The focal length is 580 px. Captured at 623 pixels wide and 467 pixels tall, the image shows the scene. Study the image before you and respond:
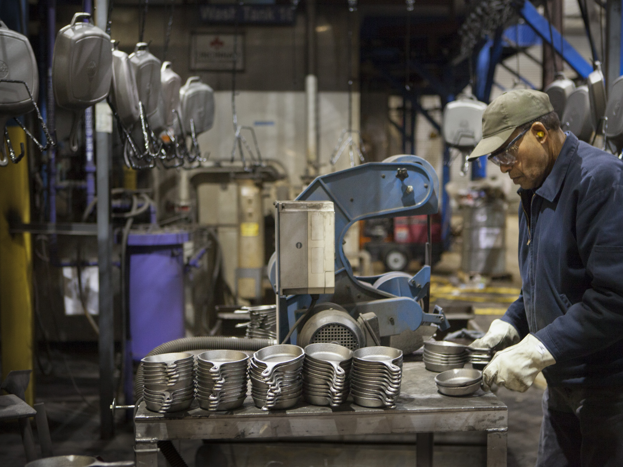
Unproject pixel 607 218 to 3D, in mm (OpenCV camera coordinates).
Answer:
(818, -41, 1576)

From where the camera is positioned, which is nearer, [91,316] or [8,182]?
[8,182]

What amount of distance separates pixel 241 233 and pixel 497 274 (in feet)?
13.1

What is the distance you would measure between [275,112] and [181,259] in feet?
10.8

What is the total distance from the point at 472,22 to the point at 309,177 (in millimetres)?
2932

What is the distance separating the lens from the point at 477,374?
2032 millimetres

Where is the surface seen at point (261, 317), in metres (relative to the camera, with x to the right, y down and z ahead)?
(-0.23, 0.39, 2.66)

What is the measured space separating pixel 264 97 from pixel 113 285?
340 cm

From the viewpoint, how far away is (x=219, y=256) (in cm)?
562

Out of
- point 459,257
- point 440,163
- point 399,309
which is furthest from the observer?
point 440,163

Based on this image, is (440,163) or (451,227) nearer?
(451,227)

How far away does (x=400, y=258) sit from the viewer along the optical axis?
9033 millimetres

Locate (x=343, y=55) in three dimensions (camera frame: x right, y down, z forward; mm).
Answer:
(403, -2270, 7332)

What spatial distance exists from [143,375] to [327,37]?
20.5 ft

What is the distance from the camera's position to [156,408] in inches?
69.7

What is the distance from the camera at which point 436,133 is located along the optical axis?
1190 centimetres

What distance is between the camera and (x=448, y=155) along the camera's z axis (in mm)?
6148

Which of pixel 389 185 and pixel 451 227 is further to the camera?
pixel 451 227

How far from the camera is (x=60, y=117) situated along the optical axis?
5.04m

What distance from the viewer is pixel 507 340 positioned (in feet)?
7.07

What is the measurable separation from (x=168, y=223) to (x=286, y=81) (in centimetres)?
269

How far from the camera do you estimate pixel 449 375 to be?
2.06 meters

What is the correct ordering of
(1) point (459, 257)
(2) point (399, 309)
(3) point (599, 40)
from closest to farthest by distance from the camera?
(2) point (399, 309), (3) point (599, 40), (1) point (459, 257)
